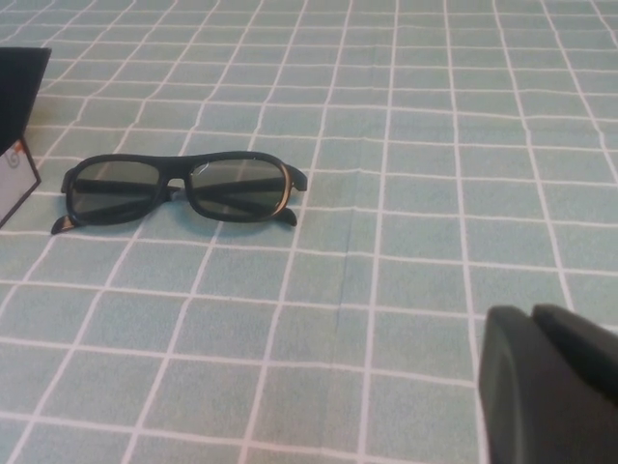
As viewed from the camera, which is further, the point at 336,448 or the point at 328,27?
the point at 328,27

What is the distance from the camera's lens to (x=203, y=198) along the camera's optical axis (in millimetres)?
364

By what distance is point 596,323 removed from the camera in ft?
0.966

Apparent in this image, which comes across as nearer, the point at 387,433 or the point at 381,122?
the point at 387,433

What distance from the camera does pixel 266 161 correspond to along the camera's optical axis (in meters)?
0.378

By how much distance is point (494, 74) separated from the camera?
49.8 cm

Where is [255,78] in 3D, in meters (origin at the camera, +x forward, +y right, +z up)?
(0.510, -0.045, 0.144)

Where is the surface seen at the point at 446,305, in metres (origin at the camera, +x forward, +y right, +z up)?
(0.307, 0.073, -0.032)

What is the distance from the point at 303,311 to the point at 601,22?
463mm

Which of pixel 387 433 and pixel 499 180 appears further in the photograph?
pixel 499 180

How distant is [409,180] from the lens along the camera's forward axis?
39.1cm

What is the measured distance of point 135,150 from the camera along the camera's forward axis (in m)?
0.432

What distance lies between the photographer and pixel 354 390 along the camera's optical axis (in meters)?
0.271

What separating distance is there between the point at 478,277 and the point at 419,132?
0.499ft

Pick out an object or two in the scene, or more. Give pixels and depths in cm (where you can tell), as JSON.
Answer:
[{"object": "case", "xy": [16, 146], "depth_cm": 38.2}, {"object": "glasses", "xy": [178, 188]}]

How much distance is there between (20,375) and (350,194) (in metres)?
0.215

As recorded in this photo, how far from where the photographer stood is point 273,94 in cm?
48.8

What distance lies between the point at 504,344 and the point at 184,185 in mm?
296
